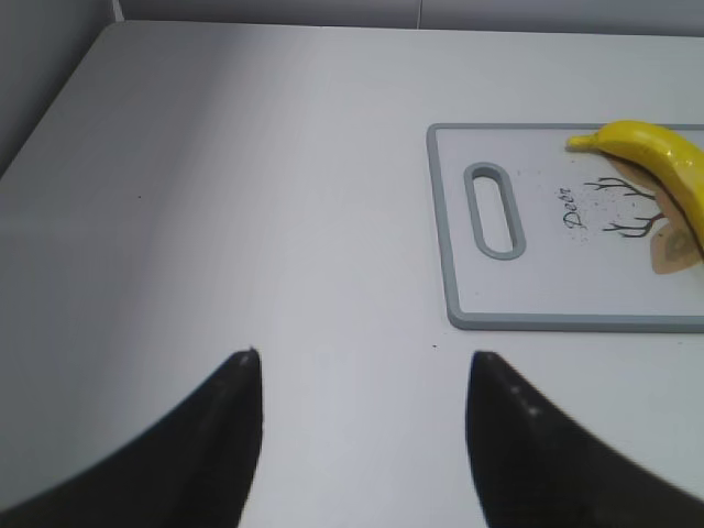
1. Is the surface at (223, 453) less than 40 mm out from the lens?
no
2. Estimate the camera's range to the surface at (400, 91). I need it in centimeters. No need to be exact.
57 cm
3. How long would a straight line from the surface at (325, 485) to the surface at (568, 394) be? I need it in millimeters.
167 mm
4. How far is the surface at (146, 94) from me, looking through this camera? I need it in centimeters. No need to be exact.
57 cm
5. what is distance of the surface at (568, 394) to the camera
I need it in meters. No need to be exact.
0.36 m
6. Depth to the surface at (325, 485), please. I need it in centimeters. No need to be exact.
32 cm
